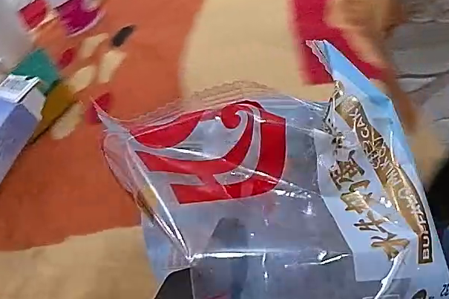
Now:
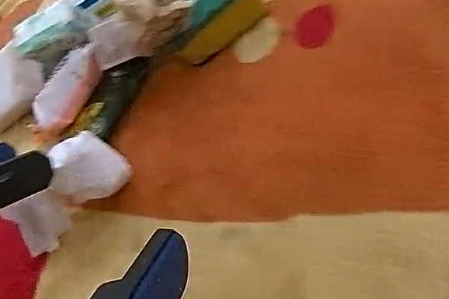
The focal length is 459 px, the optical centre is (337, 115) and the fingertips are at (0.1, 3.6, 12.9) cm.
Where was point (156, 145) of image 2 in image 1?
[1, 201]
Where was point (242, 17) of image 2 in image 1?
[55, 107]
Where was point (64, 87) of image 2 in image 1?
out of view
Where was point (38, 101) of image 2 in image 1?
out of view
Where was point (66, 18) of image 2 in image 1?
out of view
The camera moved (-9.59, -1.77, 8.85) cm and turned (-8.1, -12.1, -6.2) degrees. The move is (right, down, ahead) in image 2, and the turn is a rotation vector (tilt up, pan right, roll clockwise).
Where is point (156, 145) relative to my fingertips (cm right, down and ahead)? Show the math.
Same point in image 1: (1, 201)
Lens distortion: too large to triangulate
Depth ≈ 25.0 cm
Right of the camera ≈ -10.5 cm
Down from the camera ≈ 1.7 cm
Offset = (right, down, depth) − fingertips = (-10.5, 1.7, 25.0) − (0.1, 3.6, 12.9) = (-10.6, -1.9, 12.1) cm
Between the fingers? no
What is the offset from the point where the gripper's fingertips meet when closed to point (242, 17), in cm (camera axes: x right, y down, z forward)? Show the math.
Same point in image 1: (55, 107)
Lens distortion: too large to triangulate
Depth ≈ 27.6 cm
Right of the camera ≈ -5.9 cm
Down from the camera ≈ -6.1 cm
Offset = (right, down, depth) − fingertips = (-5.9, -6.1, 27.6) − (0.1, 3.6, 12.9) = (-6.0, -9.7, 14.7) cm
Between the fingers? no
